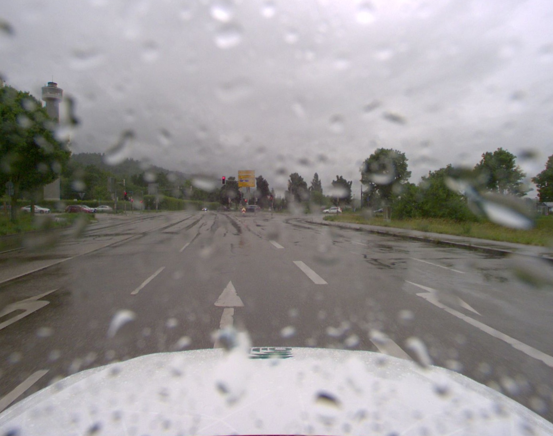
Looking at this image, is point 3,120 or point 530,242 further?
point 3,120

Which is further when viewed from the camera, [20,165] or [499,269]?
[20,165]

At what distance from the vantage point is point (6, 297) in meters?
6.56

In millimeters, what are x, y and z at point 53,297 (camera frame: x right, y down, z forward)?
(-3785, 1331, 6359)

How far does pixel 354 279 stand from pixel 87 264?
7039 mm

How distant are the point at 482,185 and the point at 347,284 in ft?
186

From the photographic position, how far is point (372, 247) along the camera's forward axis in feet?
46.1

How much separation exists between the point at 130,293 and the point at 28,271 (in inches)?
172

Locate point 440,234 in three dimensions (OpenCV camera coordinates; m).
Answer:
(7.93, 0.74, 19.34)

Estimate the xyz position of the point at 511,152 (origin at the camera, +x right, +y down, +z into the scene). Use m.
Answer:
(32.42, -9.06, 54.98)

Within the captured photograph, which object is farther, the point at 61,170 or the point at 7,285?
the point at 61,170

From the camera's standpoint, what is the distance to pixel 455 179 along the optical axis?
5273cm

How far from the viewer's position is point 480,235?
1701cm

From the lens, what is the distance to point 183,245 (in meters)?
14.6

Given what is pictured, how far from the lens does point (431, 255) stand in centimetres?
1204

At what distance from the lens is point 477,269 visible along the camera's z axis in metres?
9.10

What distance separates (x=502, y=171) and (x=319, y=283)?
183ft

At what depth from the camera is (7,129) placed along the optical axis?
21420 millimetres

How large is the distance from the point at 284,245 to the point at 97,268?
6.65 m

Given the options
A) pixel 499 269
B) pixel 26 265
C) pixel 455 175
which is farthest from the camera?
pixel 455 175

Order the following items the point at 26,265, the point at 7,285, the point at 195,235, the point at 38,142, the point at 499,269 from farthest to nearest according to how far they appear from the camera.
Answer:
the point at 38,142 > the point at 195,235 > the point at 26,265 > the point at 499,269 > the point at 7,285

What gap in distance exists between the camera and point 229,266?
9.51 meters

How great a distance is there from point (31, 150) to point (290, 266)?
33.5 meters
